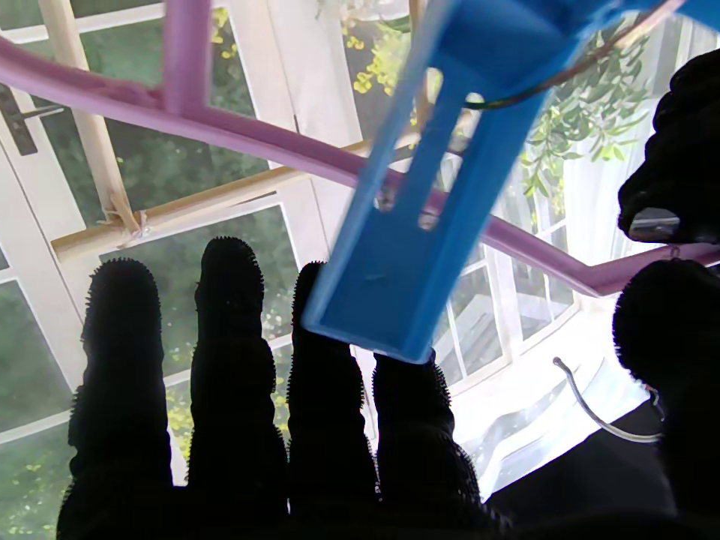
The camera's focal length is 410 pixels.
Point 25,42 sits 382 mm from the camera.
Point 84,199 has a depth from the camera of 441 mm.
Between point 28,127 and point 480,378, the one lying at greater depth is point 480,378.
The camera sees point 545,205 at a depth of 726 mm.
